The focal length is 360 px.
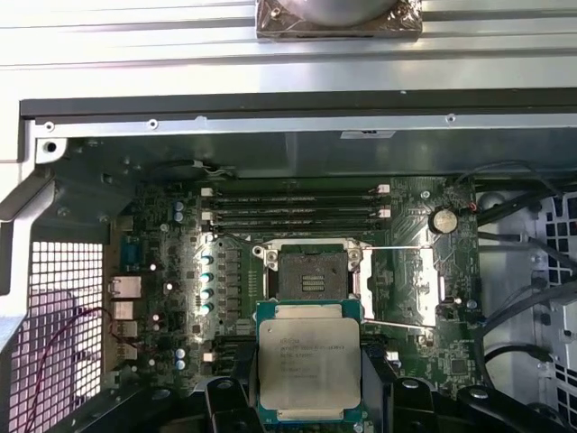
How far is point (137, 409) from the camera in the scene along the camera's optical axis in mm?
98

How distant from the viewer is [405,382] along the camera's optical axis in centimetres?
11.6

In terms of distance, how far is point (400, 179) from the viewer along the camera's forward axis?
0.31 meters

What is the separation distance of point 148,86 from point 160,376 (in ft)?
0.79

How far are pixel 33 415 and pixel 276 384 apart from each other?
0.15 metres

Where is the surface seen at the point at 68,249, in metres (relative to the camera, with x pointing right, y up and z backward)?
(-0.144, -0.019, -0.235)

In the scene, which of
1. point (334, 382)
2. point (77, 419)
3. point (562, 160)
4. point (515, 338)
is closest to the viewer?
point (334, 382)

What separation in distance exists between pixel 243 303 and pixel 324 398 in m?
0.16

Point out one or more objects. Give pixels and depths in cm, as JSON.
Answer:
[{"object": "cpu", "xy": [308, 365], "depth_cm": 15.2}]

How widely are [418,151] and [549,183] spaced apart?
13.8cm

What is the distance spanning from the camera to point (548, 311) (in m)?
0.31

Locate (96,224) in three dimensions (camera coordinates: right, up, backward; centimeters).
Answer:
(-13.2, -0.2, -24.7)

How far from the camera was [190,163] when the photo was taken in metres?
0.27

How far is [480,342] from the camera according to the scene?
28.7 centimetres

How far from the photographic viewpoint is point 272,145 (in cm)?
22.7

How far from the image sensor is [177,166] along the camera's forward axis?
0.877 ft

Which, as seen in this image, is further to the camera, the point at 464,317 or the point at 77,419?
the point at 464,317

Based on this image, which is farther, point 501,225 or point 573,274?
point 501,225
